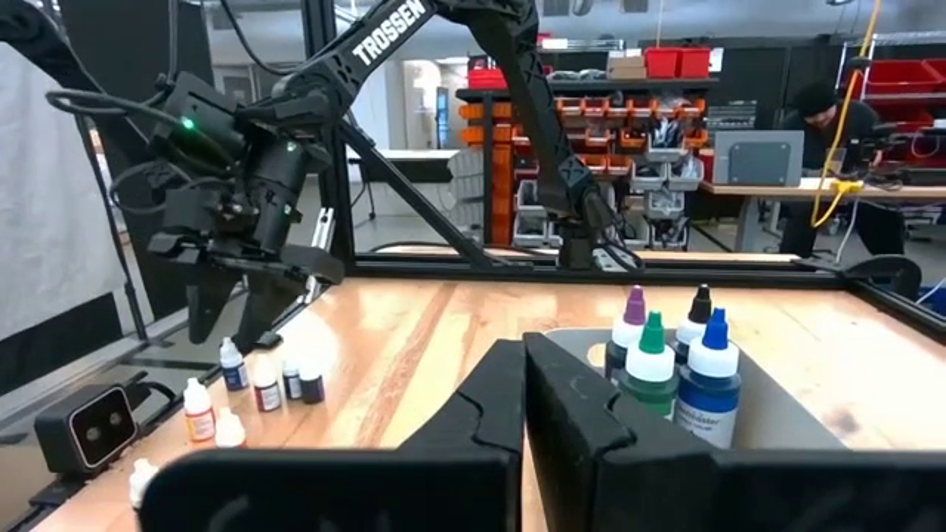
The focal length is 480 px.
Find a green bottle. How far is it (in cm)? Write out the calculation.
Pixel: (648, 382)
Edges: (626, 359), (674, 367)
Size in pixels = √((674 − 626)² + (367 − 359)²) = 49 px
Actual size ≈ 2.7 cm
Depth = focal length × actual size ÷ size in pixels = 480 × 2.7 ÷ 49 = 26.4 cm
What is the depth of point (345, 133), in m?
0.668
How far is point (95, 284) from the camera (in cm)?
209.9
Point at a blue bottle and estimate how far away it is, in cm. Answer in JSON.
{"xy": [711, 383], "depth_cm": 27.7}
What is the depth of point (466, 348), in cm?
51.0
